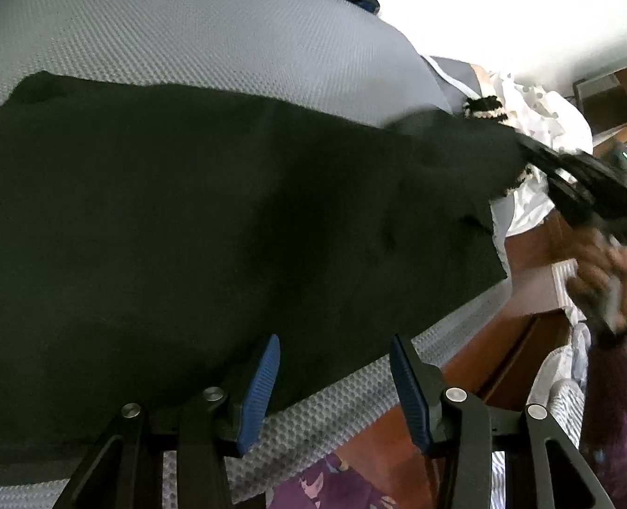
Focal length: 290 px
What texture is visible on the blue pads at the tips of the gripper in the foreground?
Fine parallel ridges
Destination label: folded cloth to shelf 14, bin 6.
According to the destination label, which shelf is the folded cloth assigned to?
Shelf 14
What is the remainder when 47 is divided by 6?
The remainder is 5
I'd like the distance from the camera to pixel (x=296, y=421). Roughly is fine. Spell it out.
fifteen centimetres
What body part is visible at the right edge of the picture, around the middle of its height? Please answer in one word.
Hand
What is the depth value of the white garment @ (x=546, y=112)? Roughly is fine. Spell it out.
sixty-eight centimetres
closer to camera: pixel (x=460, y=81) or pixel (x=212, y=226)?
pixel (x=212, y=226)
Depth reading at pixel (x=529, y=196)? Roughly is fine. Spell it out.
seventy-three centimetres
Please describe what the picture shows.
A black cloth lies across a grey textured mattress, with gripper jaws with blue pads in the foreground and a hand holding another black gripper at the right, near the cloth's far end.
